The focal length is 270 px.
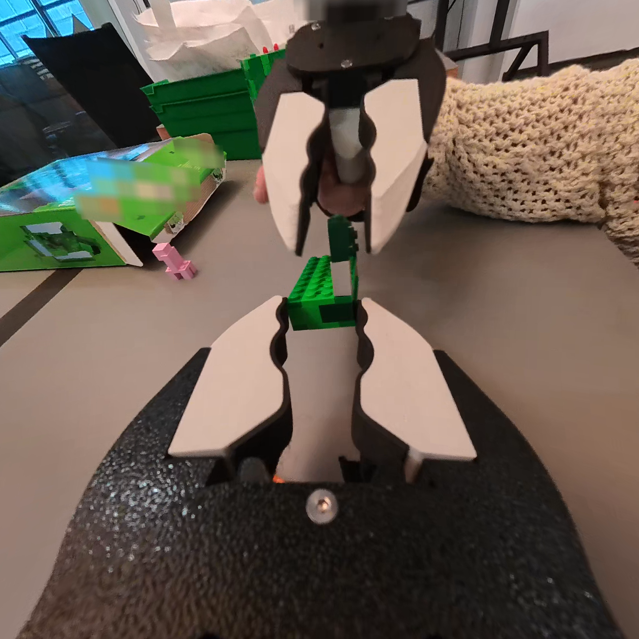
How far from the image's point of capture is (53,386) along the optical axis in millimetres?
224

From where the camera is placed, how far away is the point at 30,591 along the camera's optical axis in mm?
135

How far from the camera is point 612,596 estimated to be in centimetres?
10.2

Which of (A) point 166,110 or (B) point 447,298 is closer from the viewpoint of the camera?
(B) point 447,298

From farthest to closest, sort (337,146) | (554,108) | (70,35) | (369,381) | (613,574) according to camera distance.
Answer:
(70,35)
(554,108)
(337,146)
(613,574)
(369,381)

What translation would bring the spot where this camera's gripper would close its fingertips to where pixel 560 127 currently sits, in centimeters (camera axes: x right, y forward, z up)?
(17.6, 5.3, 13.1)

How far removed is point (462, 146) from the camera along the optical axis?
0.725 feet

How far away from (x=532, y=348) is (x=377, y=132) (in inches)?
6.29

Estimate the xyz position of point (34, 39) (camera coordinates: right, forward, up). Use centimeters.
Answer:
(-88.4, 83.0, 86.6)

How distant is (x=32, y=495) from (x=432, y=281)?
1.033 feet

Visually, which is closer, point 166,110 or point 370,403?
point 370,403

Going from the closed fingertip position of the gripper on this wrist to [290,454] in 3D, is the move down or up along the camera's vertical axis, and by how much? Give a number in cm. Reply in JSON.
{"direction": "down", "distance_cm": 8.8}

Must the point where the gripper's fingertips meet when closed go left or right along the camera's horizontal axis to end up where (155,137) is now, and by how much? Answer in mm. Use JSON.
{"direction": "left", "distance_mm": 695}

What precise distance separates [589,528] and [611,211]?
0.767ft

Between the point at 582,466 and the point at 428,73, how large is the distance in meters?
0.206

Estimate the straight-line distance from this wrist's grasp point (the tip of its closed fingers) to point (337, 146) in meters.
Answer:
0.105

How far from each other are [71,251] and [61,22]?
489.6 centimetres

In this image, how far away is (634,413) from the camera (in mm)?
139

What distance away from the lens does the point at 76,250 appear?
1.064 feet

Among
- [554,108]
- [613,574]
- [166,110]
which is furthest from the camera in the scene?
[166,110]

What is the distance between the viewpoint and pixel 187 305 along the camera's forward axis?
0.264 metres

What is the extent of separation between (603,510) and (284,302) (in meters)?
0.168

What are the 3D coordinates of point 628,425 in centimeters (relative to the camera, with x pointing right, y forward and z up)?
(15.7, 13.6, -5.4)

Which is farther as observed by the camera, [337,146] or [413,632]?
[337,146]

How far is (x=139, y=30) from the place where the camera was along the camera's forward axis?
287.9 centimetres

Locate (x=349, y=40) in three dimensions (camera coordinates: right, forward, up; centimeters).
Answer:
(1.6, 14.5, 15.1)

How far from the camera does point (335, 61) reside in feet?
0.464
